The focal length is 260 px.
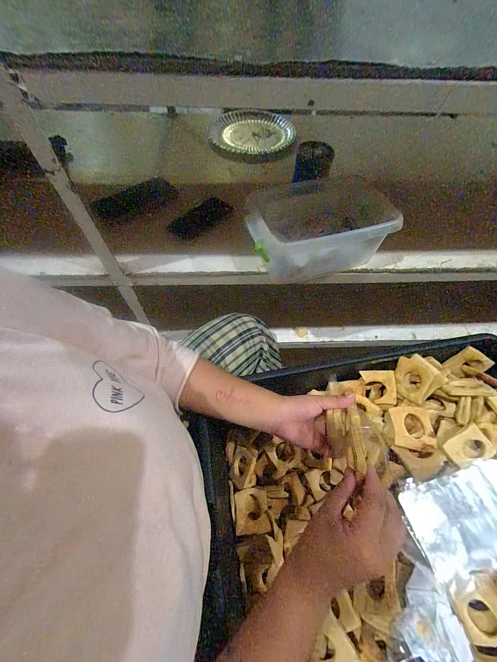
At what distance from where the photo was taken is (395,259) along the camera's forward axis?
1.515 ft

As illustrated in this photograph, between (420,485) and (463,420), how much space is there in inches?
4.73

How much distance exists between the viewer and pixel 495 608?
12.24 inches

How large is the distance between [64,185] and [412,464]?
0.593m

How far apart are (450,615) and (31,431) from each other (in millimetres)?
470

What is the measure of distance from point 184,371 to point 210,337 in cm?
14.9

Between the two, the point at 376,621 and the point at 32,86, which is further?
the point at 376,621

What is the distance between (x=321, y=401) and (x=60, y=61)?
0.431 meters

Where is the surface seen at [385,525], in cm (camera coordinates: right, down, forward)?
(12.2, 17.3, 23.2)

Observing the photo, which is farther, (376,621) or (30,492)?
(376,621)

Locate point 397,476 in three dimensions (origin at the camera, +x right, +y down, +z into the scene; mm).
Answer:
(221, 216, 386)

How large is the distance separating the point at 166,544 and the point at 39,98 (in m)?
0.391

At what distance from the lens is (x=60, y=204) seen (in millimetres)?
333

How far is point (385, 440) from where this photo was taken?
41.7cm

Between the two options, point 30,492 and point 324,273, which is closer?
point 30,492

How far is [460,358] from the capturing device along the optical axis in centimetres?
46.9

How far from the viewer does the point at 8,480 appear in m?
0.142

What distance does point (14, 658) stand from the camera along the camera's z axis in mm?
114

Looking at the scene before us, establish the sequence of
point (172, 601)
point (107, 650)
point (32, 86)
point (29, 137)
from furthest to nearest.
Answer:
point (29, 137) > point (32, 86) > point (172, 601) > point (107, 650)

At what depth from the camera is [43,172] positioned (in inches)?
11.46

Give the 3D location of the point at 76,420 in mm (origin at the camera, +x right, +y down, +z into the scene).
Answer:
(-116, 61, 177)

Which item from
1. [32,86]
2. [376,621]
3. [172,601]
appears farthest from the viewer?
[376,621]

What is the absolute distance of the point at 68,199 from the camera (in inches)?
12.67
